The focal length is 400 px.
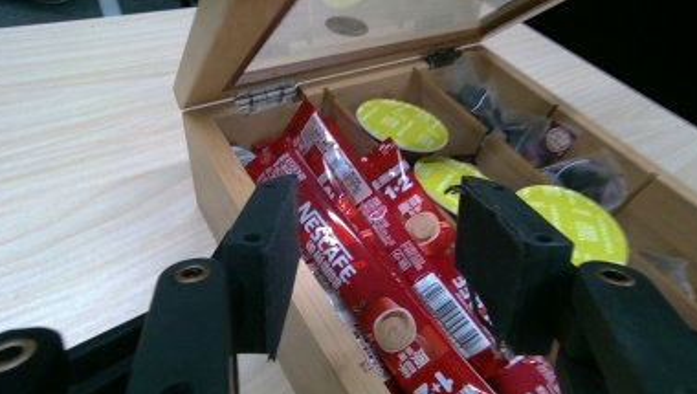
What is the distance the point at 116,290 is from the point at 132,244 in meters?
0.029

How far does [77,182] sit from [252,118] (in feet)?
0.428

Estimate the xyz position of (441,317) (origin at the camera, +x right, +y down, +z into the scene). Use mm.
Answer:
(36, 47, 155)

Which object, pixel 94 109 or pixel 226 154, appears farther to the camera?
pixel 94 109

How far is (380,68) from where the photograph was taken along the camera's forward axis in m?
0.253

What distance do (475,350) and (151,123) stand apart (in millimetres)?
271

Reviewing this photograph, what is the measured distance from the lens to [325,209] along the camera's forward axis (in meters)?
0.171

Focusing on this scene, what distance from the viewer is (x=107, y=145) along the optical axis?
0.276 m

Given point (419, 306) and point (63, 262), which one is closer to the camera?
point (419, 306)

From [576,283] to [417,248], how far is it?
101mm

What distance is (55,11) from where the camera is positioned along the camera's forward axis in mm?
1562

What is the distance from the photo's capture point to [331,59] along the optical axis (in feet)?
0.723

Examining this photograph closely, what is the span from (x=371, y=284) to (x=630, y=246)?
193 mm

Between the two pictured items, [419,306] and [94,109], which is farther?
[94,109]

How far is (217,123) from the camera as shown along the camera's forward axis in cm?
20.2

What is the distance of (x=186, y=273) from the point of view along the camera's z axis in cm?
6.9

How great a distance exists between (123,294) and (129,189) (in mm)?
75

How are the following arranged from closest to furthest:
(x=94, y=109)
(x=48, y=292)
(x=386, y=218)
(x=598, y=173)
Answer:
(x=386, y=218), (x=48, y=292), (x=598, y=173), (x=94, y=109)

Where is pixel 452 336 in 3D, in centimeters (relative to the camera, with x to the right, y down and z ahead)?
(3.9, 5.3, 15.2)

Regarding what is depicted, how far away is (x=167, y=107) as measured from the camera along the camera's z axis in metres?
0.312

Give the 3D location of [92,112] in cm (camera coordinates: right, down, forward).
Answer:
(-19.3, -6.4, 29.5)

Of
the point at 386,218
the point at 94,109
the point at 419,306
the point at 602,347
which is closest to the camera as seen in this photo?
the point at 602,347

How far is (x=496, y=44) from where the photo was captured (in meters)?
0.476
